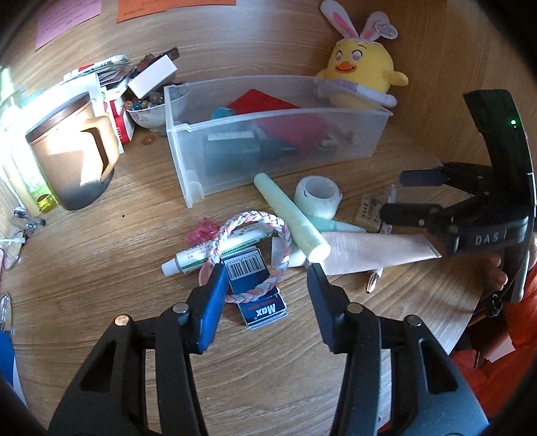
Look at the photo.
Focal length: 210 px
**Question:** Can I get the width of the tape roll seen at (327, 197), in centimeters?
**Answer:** 3.8

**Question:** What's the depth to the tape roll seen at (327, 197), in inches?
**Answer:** 6.9

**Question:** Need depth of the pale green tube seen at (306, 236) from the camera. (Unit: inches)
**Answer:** 4.7

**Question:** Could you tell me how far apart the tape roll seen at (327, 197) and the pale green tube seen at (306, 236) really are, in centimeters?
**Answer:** 6.8

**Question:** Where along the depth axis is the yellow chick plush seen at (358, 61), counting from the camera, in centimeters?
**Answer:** 27.1

